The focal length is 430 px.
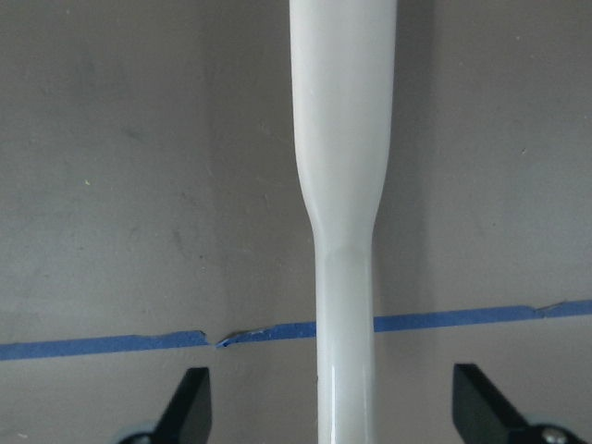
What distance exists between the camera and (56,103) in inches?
8.10

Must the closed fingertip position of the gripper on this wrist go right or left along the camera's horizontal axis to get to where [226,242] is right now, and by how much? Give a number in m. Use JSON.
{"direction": "left", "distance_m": 0.050}

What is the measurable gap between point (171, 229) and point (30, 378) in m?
0.122

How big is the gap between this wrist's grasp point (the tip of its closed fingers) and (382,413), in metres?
0.128

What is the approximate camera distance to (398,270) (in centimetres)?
24.1

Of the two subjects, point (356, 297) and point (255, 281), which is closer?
point (356, 297)

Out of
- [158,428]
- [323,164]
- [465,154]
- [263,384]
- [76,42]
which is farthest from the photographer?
[263,384]

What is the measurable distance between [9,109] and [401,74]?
0.191 m

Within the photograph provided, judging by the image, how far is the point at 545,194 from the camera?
235mm

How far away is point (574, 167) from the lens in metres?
0.232

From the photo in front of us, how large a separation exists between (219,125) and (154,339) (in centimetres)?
12.6

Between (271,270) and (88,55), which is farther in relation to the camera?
(271,270)

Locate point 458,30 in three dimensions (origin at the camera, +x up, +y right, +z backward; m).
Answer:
(0.095, 0.079, -0.209)

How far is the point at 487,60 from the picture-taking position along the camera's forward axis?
0.214 m

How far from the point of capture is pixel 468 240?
0.239 m

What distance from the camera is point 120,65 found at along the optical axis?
203 mm

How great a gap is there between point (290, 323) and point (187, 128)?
12.1 centimetres

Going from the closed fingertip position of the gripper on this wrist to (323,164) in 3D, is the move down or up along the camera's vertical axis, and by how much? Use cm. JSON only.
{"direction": "up", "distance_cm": 8.2}

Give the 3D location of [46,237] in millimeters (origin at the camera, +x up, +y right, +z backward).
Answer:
(-7, -130, -223)

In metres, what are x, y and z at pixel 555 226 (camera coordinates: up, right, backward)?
(-0.001, 0.145, -0.241)

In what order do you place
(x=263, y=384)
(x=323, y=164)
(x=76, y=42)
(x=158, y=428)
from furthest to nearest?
(x=263, y=384) → (x=76, y=42) → (x=323, y=164) → (x=158, y=428)

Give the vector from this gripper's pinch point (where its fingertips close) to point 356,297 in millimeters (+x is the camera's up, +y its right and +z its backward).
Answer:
(25, 14, -28)

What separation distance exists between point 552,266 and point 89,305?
0.861 ft

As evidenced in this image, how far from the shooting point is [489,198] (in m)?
0.234

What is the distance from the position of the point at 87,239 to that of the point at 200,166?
71mm

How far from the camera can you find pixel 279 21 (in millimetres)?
203

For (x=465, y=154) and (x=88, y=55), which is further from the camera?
(x=465, y=154)
